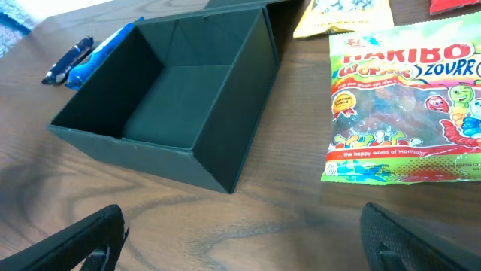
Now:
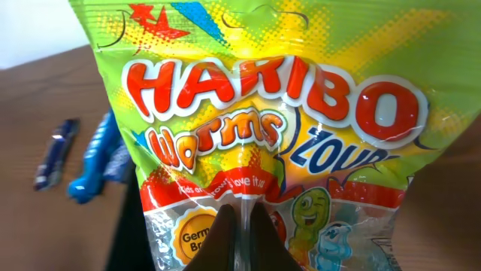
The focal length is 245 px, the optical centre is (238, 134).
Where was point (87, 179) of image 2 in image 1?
[86, 69]
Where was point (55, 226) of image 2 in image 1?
[46, 113]
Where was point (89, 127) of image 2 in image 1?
hidden
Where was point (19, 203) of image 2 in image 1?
[24, 98]
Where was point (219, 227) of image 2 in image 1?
on the gripper
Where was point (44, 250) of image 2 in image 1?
[29, 130]
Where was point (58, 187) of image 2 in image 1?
[61, 87]
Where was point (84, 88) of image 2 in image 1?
[112, 22]
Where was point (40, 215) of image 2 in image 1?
[37, 106]
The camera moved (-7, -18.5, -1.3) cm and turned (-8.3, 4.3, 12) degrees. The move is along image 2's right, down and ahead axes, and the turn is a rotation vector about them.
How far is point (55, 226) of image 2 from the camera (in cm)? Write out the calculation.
Match in image 1: (46, 113)
Lens distortion: small
With the camera's turn undone = (46, 113) rotated by (8.3, -4.3, -12) degrees = (8, 120)
Disparity in y = 120 − 226 = -106 px
Pixels from centre = 120 − 134 = -14 px
Depth = (focal length × move down − pixels from centre × move ahead) ÷ disparity = (245 × (-18.5) − (-14) × (-1.3)) ÷ (-106) = (-4532.5 − 18.2) ÷ (-106) = -4550.7 ÷ (-106) = 42.9 cm
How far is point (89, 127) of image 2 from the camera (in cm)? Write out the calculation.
Match in image 1: hidden, so can't triangulate
Depth ≈ 49.6 cm
